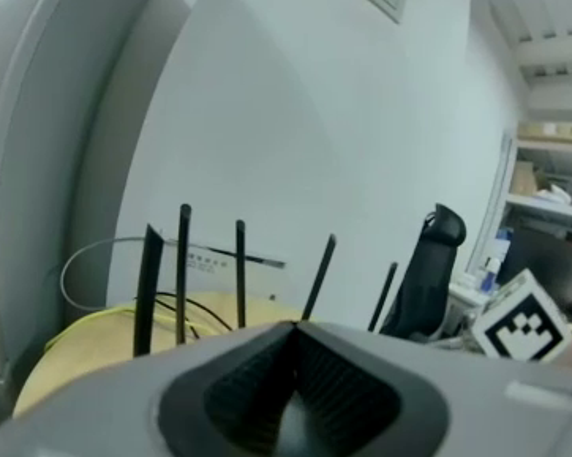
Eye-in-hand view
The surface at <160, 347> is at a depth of 11.8 in.
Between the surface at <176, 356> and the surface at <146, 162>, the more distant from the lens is the surface at <146, 162>.
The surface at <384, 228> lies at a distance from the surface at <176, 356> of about 28.6 in.
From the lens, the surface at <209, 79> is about 16.2 in away.
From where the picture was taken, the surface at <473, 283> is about 49.3 in away.
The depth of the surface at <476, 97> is 44.0 in.
